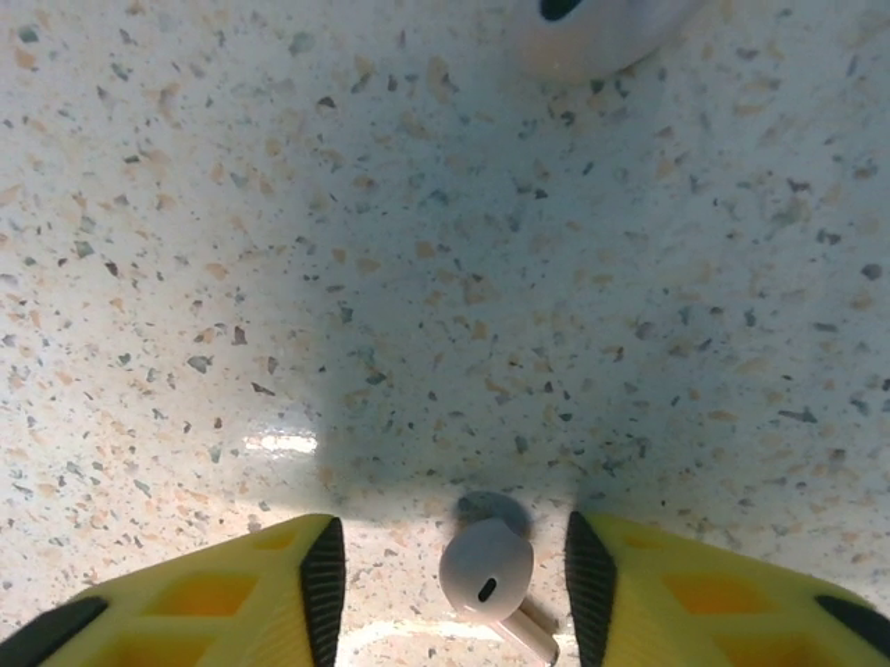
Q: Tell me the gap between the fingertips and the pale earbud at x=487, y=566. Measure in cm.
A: 0.7
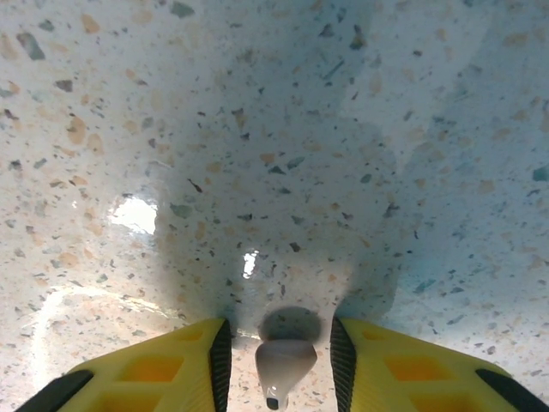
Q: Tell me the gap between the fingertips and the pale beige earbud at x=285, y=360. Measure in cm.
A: 0.9
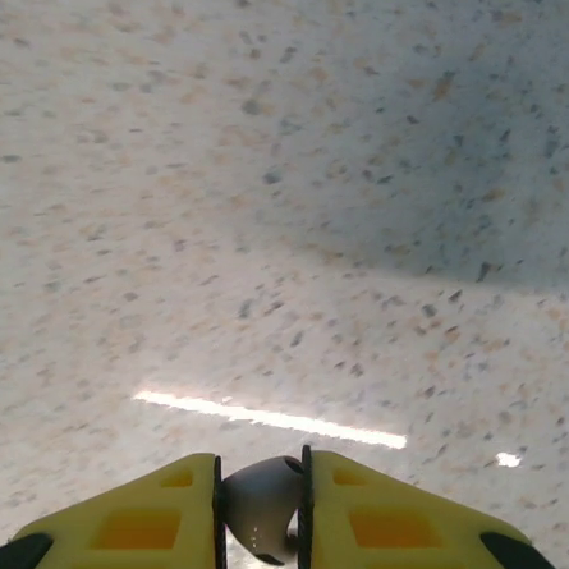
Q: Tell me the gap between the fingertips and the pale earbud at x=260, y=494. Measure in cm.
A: 1.3
